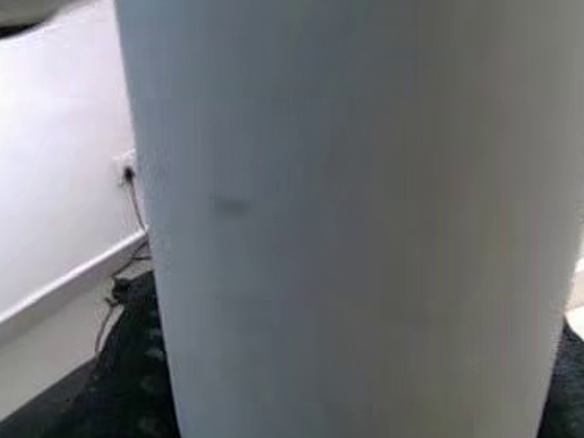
The estimated depth of the spot at pixel (97, 377) from the camera is 0.067 m.
By my estimate, the spot at pixel (393, 38) is 0.049 m from the camera.
The distance between the lens and the spot at pixel (420, 2) is 0.048 m.
The 3D distance between the spot at pixel (289, 76) and the spot at pixel (97, 377) comes to 0.039 m.
The scene depth at the spot at pixel (289, 76) is 0.051 m.
The distance between the lens and the spot at pixel (136, 435) is 0.058 m.
